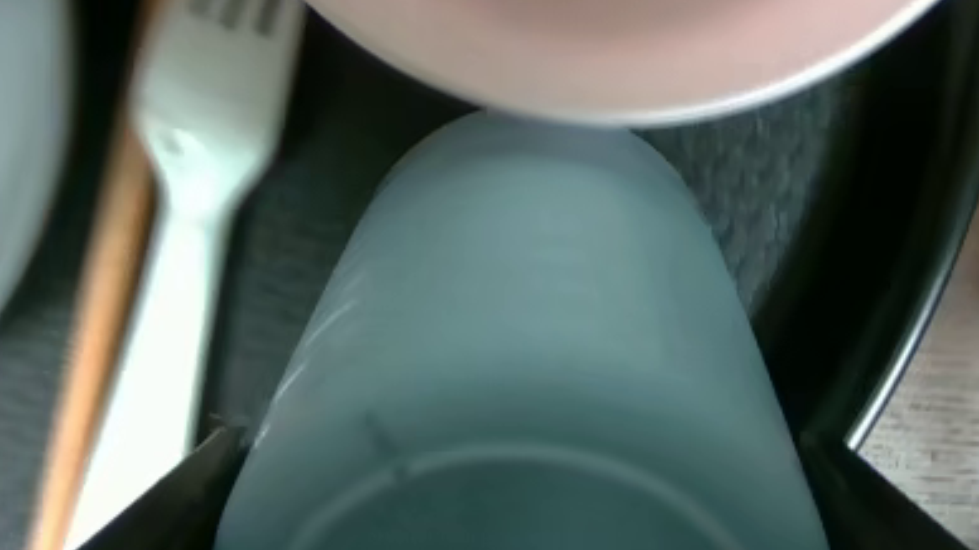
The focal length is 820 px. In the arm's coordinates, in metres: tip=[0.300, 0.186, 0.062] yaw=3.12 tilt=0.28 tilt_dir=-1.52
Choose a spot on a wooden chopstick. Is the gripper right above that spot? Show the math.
Wooden chopstick: at (119, 230)
Spot straight below the gripper: (529, 295)
Error right in the image ≈ -0.080 m
Error up in the image ≈ 0.013 m
Image right, in the arm's axes = (cos(yaw), sin(yaw)) = (cos(3.12), sin(3.12)) = (-1.000, 0.022)
Image up, in the arm's axes = (-sin(yaw), cos(yaw)) = (-0.022, -1.000)
Move = error right × image right + error up × image up = -0.080 × (-1.000, 0.022) + 0.013 × (-0.022, -1.000) = (0.080, -0.015) m
New position = tip + move = (0.300, 0.186) + (0.080, -0.015) = (0.380, 0.171) m
Length of the move = √(0.080² + (-0.015)²) = 0.081 m
Lined up (within 0.02 m)? 0.081 ≥ 0.02, so no
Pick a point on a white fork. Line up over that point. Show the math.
White fork: at (220, 54)
Spot straight below the gripper: (529, 295)
Error right in the image ≈ -0.057 m
Error up in the image ≈ 0.048 m
Image right, in the arm's axes = (cos(yaw), sin(yaw)) = (cos(3.12), sin(3.12)) = (-1.000, 0.022)
Image up, in the arm's axes = (-sin(yaw), cos(yaw)) = (-0.022, -1.000)
Move = error right × image right + error up × image up = -0.057 × (-1.000, 0.022) + 0.048 × (-0.022, -1.000) = (0.056, -0.049) m
New position = tip + move = (0.300, 0.186) + (0.056, -0.049) = (0.356, 0.137) m
Length of the move = √(0.056² + (-0.049)²) = 0.074 m
Lined up to begin with (within 0.02 m)? 0.074 ≥ 0.02, so no
